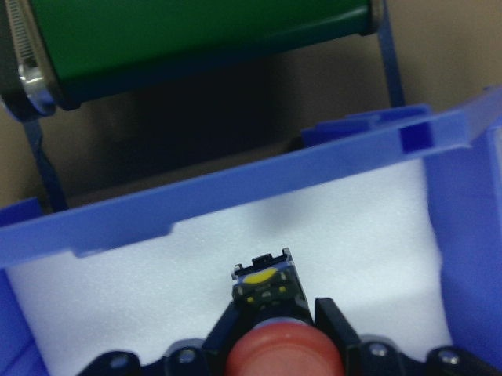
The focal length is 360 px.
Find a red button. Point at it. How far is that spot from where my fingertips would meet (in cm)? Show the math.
Where the fingertips would meet: at (279, 319), depth ≈ 16.0 cm
Red button: at (281, 348), depth ≈ 11.2 cm
Ahead = object depth - fingertip depth = 11.2 - 16.0 = -4.8 cm
Right of the fingertips ≈ -0.3 cm
Down from the fingertips ≈ -0.8 cm
Straight-line distance = √(ahead² + right² + down²) = √((-4.8)² + (-0.3)² + (-0.8)²) = 4.9 cm
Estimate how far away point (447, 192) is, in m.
0.217
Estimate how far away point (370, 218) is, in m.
0.229
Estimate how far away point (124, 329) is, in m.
0.227
